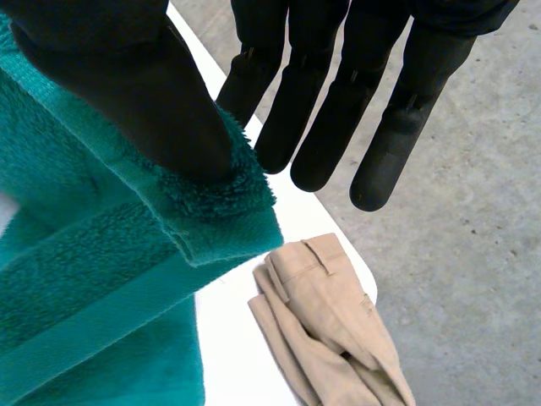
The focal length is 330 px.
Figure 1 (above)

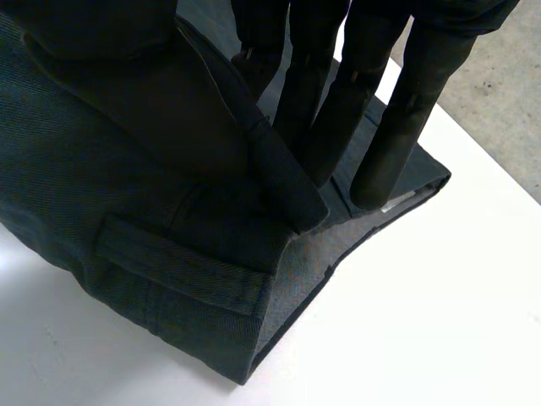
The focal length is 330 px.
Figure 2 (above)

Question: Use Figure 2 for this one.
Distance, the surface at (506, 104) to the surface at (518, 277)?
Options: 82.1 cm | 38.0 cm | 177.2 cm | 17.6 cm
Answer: 38.0 cm

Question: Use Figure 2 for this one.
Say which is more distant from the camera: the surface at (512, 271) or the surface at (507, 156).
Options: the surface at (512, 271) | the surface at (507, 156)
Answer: the surface at (507, 156)

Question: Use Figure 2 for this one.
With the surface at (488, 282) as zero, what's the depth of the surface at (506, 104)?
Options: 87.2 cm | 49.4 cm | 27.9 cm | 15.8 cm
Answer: 27.9 cm

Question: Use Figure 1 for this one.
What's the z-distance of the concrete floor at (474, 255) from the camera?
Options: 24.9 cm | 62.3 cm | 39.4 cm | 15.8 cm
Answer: 62.3 cm

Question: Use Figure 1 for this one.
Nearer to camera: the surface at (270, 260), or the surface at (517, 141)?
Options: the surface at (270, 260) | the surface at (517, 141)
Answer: the surface at (270, 260)

